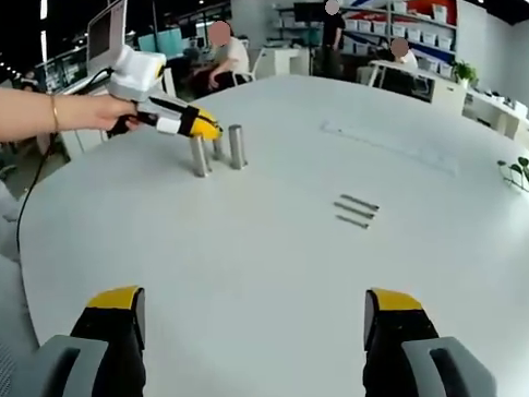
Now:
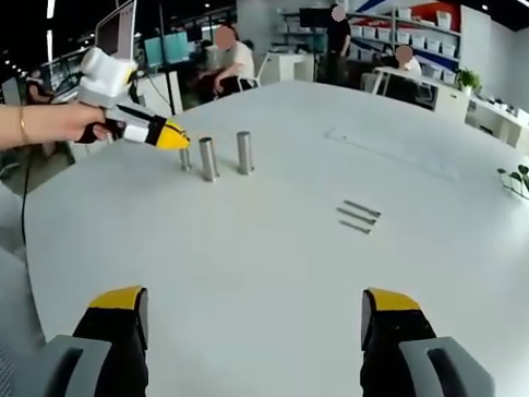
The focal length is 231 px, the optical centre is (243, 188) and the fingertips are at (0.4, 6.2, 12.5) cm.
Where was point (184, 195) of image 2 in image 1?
[179, 191]
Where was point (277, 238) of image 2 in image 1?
[272, 234]
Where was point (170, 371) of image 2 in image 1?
[171, 370]
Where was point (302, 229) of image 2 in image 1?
[298, 225]
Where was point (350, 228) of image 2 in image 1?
[348, 223]
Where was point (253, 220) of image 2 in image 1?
[247, 216]
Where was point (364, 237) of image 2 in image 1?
[362, 232]
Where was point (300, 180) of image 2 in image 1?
[295, 174]
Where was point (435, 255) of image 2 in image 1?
[435, 251]
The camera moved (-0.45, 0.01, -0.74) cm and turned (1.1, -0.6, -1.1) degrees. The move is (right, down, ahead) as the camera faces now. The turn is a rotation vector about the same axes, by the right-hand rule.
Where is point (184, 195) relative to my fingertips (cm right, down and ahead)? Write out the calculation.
In image 1: (179, 191)
Lens distortion: small
Without the rotation = (179, 191) rotated by (-1.1, 0.6, 1.1) degrees = (181, 194)
Disparity in x = 181 - 184 = -3 px, too small to triangulate
Depth by eye ≈ 32.3 cm
Right of the camera ≈ -8.4 cm
Down from the camera ≈ 1.1 cm
From the fingertips = (right, down, depth) - fingertips = (-8.4, 1.1, 32.3) - (0.4, 6.2, 12.5) = (-8.8, -5.1, 19.8) cm
Between the fingers? no
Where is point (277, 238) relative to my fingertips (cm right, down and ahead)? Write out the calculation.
In image 1: (272, 234)
Lens distortion: small
Without the rotation = (272, 234) rotated by (-1.1, 0.6, 1.1) degrees = (274, 239)
Disparity in x = 274 - 277 = -3 px, too small to triangulate
Depth by eye ≈ 24.6 cm
Right of the camera ≈ 3.7 cm
Down from the camera ≈ 5.5 cm
From the fingertips = (right, down, depth) - fingertips = (3.7, 5.5, 24.6) - (0.4, 6.2, 12.5) = (3.3, -0.7, 12.1) cm
Between the fingers? no
